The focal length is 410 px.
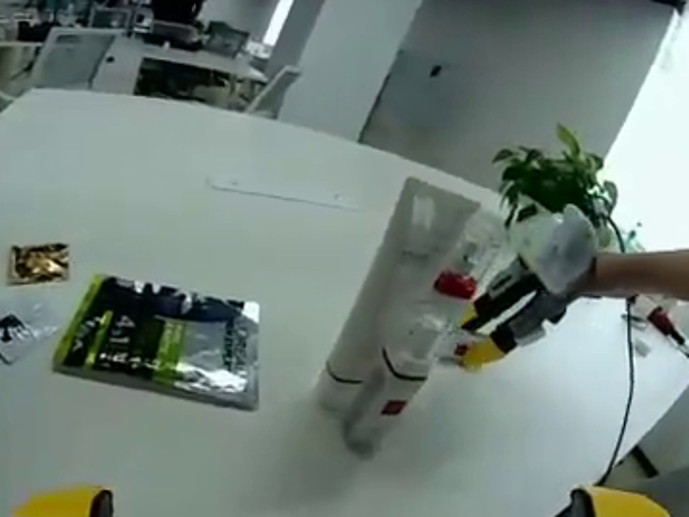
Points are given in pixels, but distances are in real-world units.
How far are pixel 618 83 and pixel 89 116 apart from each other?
2902mm

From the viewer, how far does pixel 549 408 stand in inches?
16.88

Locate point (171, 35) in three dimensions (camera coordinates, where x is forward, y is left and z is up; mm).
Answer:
(2949, 1481, 1998)

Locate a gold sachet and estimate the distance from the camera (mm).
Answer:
[39, 262], 308 mm

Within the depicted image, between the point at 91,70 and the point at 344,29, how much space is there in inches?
74.35

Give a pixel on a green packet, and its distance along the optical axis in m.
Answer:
(160, 343), 0.293 m

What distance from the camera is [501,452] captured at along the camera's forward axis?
0.33m

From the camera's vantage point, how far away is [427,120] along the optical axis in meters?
3.50

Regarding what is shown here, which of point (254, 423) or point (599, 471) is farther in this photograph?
point (599, 471)

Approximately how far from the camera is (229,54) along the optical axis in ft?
11.38

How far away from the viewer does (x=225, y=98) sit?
3259mm

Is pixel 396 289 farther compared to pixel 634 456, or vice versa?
pixel 634 456

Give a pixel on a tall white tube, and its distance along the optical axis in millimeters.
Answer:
(377, 296), 264 millimeters

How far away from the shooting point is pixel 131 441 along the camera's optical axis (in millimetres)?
214

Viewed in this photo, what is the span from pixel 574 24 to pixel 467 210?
3.21m

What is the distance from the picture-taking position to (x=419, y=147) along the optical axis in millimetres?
3573

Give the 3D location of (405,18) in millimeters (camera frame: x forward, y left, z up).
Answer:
(2853, -486, 1957)

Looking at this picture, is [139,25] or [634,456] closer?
[634,456]

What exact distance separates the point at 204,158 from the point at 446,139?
9.798 feet

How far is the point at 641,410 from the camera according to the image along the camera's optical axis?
531mm

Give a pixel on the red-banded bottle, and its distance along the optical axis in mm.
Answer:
(457,289), 283 mm

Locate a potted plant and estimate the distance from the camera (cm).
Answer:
(551, 177), 97.0 cm

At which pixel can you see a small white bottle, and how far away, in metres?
[386,396], 0.254 metres
